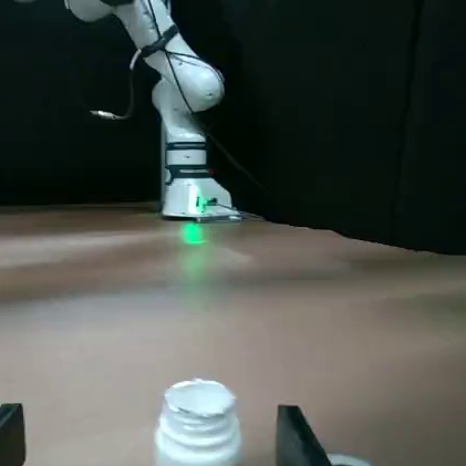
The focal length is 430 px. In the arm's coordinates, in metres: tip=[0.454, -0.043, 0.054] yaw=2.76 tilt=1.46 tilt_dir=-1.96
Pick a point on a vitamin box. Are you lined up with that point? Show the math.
Vitamin box: at (198, 457)
Going straight down, the gripper lands at: (154, 455)
Offset right in the image: about 0.017 m
Offset up in the image: about -0.006 m
Image right, in the arm's axes = (cos(yaw), sin(yaw)) = (cos(2.76), sin(2.76)) = (-0.928, 0.372)
Image up, in the arm's axes = (-sin(yaw), cos(yaw)) = (-0.372, -0.928)
Move = offset right * image right + offset up * image up = 0.017 * (-0.928, 0.372) + (-0.006) * (-0.372, -0.928) = (-0.014, 0.012) m
Goal = tip + move = (0.454, -0.043) + (-0.014, 0.012) = (0.440, -0.031) m
Length of the move = sqrt((-0.014)^2 + 0.012^2) = 0.018 m
Lined up (within 0.02 m)? 0.018 < 0.02, so yes
